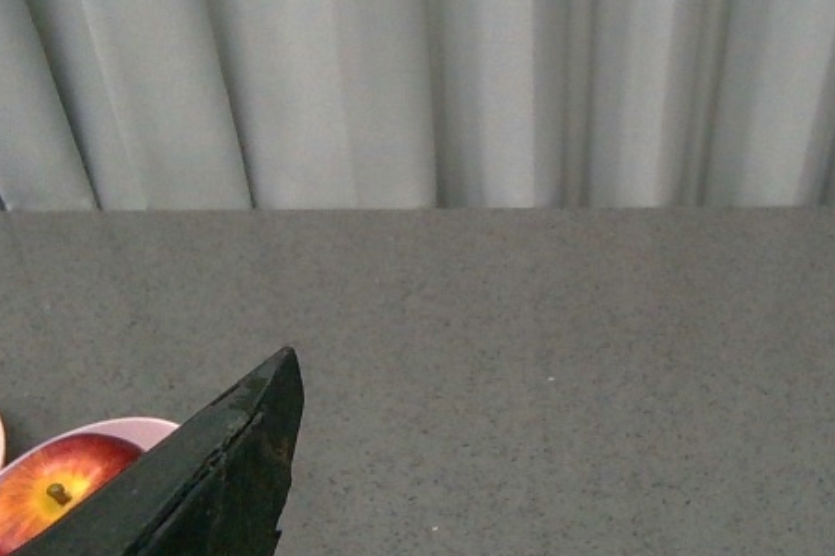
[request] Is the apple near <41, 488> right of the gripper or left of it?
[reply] Left.
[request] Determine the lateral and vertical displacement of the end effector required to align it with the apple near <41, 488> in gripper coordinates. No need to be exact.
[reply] Left: 24 cm, down: 22 cm.
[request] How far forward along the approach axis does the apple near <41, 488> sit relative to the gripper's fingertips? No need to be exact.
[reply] 16 cm.
